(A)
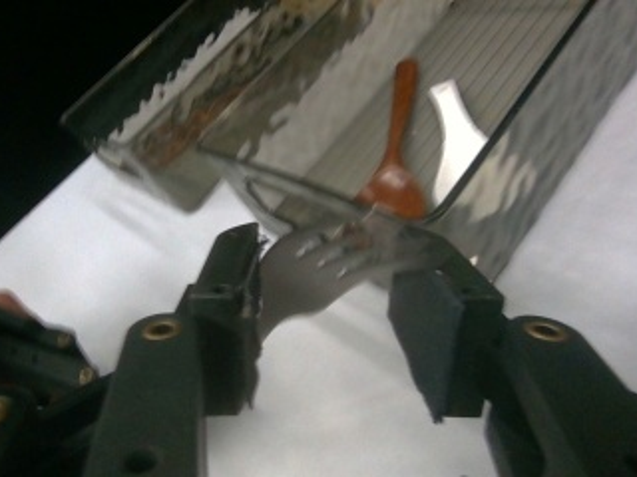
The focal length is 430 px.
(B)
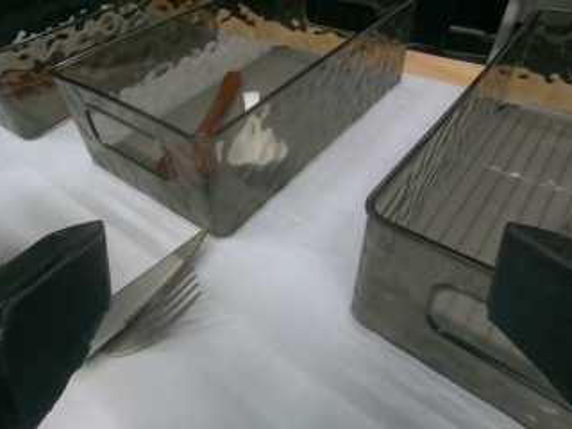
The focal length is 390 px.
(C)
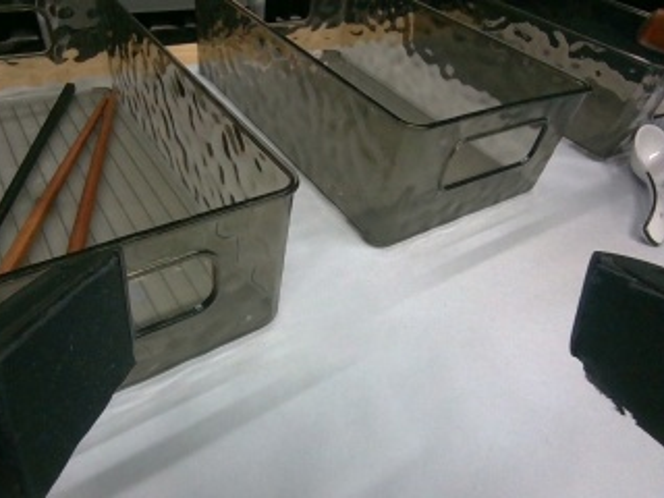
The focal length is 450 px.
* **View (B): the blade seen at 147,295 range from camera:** 20.6cm
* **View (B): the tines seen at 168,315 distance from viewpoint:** 20.2cm
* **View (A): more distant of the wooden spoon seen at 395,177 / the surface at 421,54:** the surface at 421,54
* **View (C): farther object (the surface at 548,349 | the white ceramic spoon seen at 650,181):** the white ceramic spoon seen at 650,181
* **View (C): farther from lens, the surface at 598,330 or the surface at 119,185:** the surface at 119,185
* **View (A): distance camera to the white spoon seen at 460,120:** 25.1cm
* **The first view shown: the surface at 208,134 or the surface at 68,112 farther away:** the surface at 68,112
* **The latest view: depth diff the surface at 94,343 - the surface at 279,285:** -12.3cm
